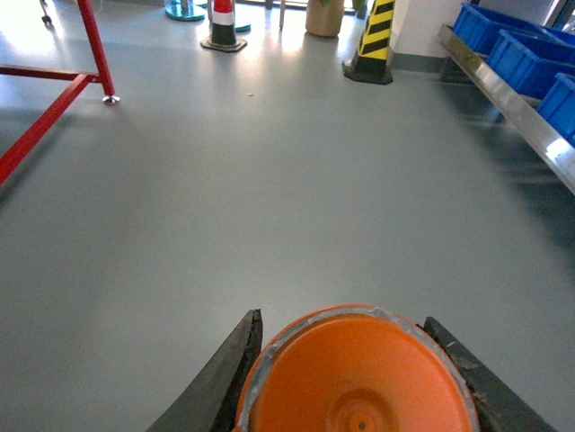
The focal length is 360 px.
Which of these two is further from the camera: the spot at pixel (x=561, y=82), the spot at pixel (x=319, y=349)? The spot at pixel (x=561, y=82)
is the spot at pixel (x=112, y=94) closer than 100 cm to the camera No
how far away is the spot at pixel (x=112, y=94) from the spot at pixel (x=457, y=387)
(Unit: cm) 222.4 cm
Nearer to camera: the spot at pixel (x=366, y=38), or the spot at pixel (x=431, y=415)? The spot at pixel (x=431, y=415)
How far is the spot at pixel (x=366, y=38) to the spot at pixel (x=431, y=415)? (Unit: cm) 269.4 cm
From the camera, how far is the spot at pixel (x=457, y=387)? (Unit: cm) 6.6 cm
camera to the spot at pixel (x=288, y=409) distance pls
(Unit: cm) 6.5 cm
